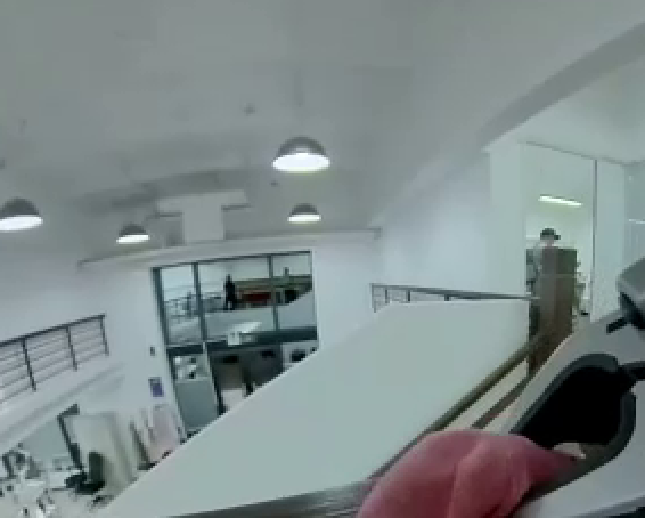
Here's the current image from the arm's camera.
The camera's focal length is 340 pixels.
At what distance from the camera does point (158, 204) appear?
The depth is 646.5cm.
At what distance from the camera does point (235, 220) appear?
The depth is 754.5cm.
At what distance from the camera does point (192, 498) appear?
The depth is 166.4cm.
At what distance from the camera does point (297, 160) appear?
The depth is 376.0cm.
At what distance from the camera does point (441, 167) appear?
The depth is 358.6cm.
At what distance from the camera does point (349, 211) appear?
The depth is 764.3cm.
